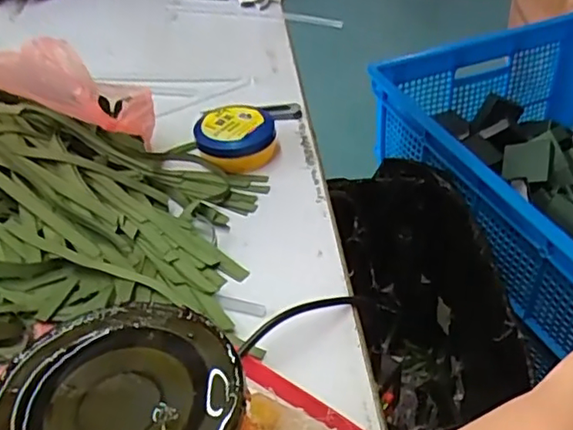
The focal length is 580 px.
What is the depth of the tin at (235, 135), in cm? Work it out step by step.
Endpoints: (194, 138), (277, 138)
Real size ≈ 7.6 cm
Size in pixels = 277 − 194 = 83 px
Distance from the camera = focal length × real size / size in pixels = 580 × 7.6 / 83 = 53.1 cm
